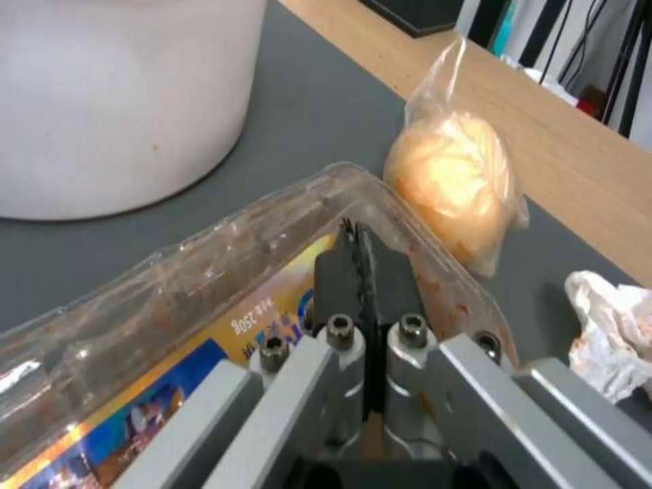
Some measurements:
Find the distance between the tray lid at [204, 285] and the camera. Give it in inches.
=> 5.9 inches.
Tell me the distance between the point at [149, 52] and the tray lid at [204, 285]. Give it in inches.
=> Around 3.0 inches.
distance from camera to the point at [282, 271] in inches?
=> Approximately 6.3 inches.
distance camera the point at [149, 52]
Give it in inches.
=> Maybe 5.1 inches.
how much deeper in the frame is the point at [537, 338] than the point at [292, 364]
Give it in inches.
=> Something like 4.1 inches.
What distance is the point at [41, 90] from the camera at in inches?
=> Roughly 4.7 inches from the viewpoint.
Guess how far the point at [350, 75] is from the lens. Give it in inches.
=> The camera is 12.6 inches from the point at [350, 75].
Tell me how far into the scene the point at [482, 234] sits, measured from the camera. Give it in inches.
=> It's 7.1 inches away.
